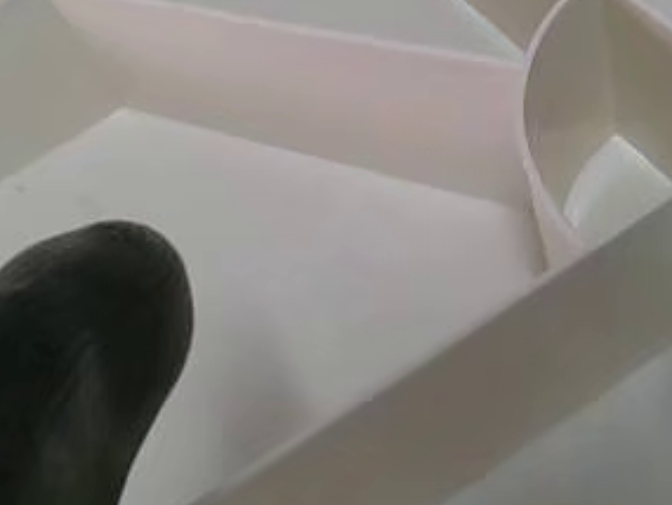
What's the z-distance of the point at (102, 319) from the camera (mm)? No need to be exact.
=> 82
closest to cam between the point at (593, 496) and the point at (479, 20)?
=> point at (593, 496)
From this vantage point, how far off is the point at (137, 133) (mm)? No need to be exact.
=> 193
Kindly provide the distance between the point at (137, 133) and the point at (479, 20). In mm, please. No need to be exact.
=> 72
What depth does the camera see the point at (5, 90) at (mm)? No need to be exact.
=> 189
